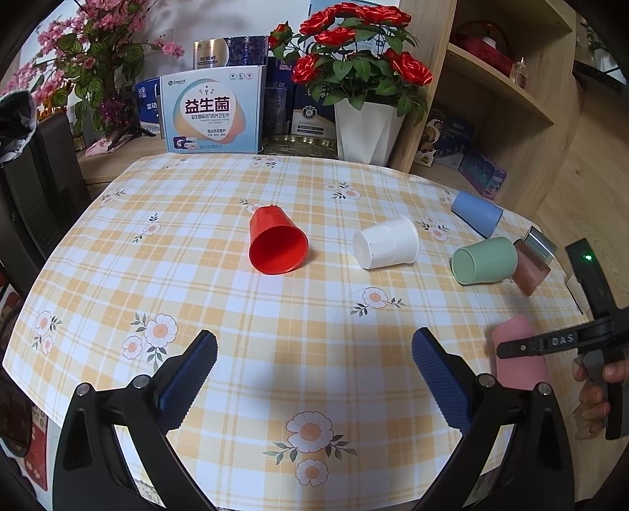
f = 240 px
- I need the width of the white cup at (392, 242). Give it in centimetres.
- ~5.3 centimetres.
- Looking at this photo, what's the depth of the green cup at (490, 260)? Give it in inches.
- ~10.9 inches.
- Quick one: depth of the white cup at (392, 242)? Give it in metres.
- ~0.273 metres.
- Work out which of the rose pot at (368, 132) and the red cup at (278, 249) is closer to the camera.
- The red cup.
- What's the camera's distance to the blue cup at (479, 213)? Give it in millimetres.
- ~396 millimetres.
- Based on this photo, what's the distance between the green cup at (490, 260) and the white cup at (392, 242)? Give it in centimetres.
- ~16.1 centimetres.
